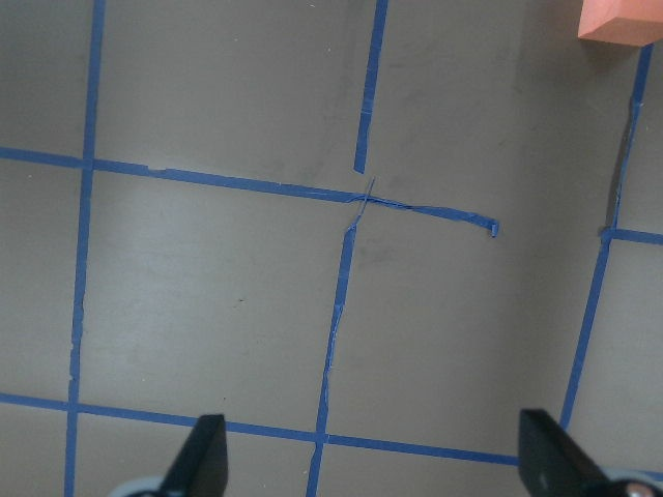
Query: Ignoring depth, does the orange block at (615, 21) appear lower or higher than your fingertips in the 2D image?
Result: Higher.
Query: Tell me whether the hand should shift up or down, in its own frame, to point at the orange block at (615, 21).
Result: Up.
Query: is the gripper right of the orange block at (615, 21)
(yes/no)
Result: No.
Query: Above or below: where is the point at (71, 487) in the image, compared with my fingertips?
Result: Below.
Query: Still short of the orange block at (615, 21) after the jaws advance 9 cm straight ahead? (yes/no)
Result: Yes.
